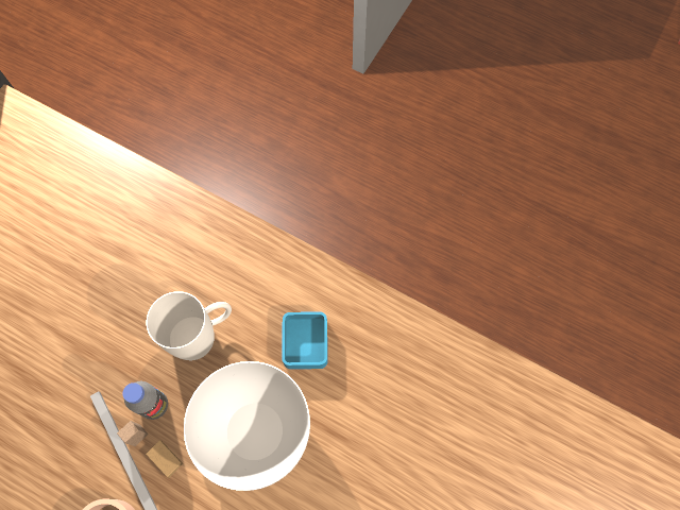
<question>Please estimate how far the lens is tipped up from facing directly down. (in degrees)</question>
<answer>roughly 21°</answer>
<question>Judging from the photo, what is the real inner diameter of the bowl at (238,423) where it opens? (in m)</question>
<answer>roughly 0.19 m</answer>
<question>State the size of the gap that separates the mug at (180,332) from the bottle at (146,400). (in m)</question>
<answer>roughly 0.06 m</answer>
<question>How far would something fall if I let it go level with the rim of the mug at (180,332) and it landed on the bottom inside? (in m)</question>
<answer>roughly 0.12 m</answer>
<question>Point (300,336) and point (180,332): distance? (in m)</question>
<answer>roughly 0.21 m</answer>
